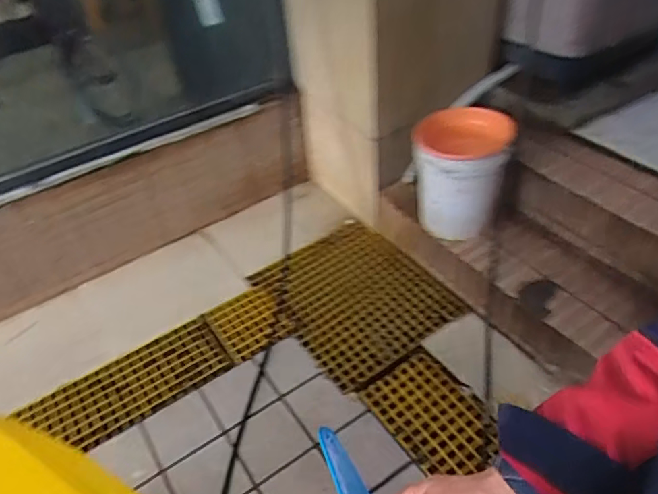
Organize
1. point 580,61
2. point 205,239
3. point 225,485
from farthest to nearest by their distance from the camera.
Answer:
1. point 205,239
2. point 580,61
3. point 225,485

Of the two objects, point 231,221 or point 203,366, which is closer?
point 203,366

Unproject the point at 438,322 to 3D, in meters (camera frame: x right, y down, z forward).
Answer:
(0.401, 0.278, 1.908)

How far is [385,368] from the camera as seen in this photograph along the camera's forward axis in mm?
1811

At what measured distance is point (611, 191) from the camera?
5.511 ft

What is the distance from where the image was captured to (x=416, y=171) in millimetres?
2082

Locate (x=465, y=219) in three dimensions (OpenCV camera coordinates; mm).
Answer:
(479, -96, 1828)

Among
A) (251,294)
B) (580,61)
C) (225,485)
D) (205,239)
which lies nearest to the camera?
(225,485)

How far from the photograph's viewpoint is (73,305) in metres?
2.12

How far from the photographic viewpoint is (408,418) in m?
1.65

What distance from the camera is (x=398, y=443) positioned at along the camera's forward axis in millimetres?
1586

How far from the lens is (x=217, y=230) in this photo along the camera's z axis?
2.46 m

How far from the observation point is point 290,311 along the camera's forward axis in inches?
80.23

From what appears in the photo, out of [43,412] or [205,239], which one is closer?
[43,412]

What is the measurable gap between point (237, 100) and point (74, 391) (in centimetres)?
125.8

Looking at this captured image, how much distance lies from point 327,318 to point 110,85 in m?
1.49

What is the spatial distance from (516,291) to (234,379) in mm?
1008

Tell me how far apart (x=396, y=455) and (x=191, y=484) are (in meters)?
0.62

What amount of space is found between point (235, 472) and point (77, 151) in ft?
4.36

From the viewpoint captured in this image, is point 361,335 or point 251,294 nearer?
point 361,335

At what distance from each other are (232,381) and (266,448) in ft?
0.94

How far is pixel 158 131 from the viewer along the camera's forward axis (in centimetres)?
206.5

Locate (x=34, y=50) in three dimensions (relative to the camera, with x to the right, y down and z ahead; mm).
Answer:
(-1203, -802, 2125)
